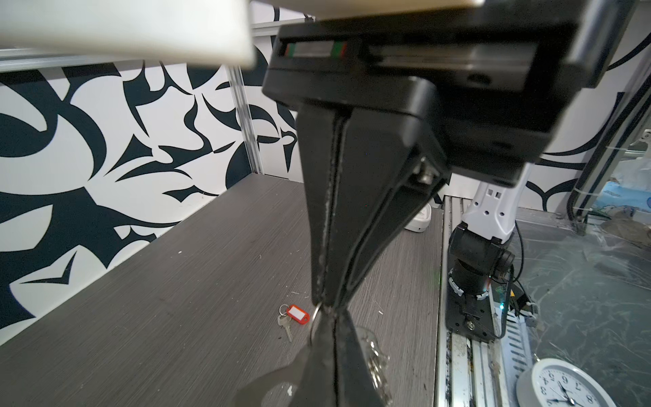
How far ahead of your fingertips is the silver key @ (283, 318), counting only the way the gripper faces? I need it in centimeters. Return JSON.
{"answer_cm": 21.8}
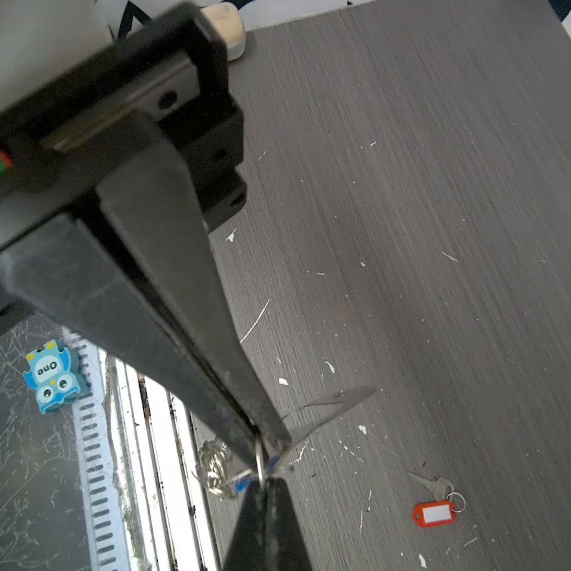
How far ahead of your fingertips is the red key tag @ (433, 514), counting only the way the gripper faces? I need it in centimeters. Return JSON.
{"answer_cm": 16.7}
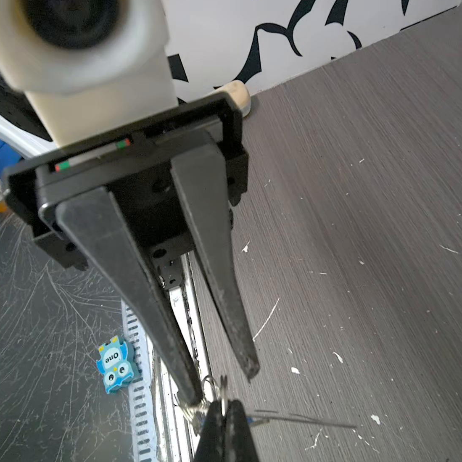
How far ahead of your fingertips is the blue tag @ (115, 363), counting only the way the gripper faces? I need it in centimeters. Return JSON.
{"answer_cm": 24.8}
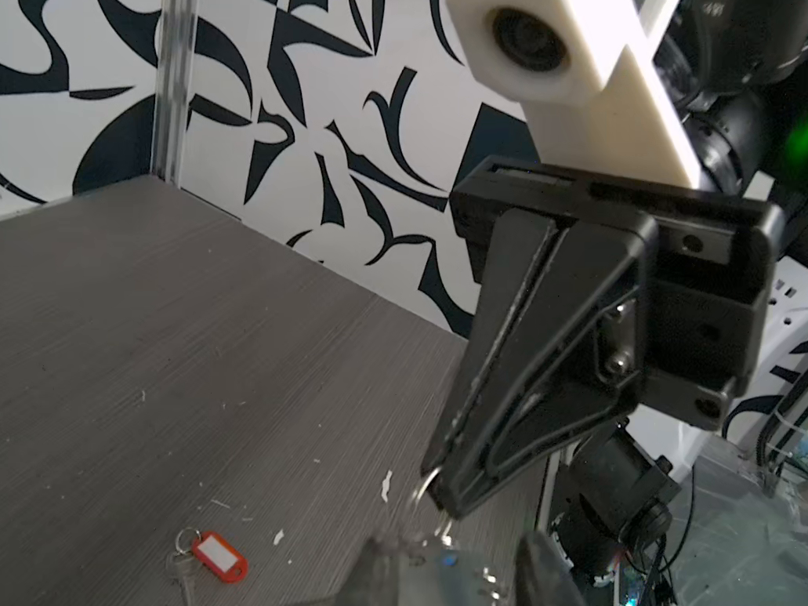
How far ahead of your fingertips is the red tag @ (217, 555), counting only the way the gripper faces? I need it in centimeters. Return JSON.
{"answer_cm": 21.1}
